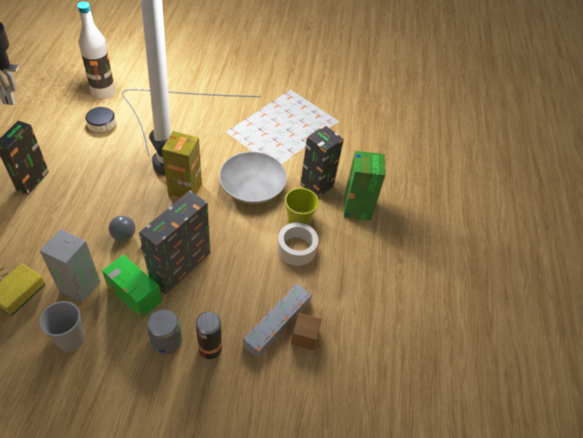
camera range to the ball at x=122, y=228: 5 feet
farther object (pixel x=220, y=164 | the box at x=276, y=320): Pixel x=220, y=164
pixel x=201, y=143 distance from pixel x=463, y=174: 3 feet
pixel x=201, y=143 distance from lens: 5 feet
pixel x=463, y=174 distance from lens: 6 feet
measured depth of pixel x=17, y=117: 6 feet
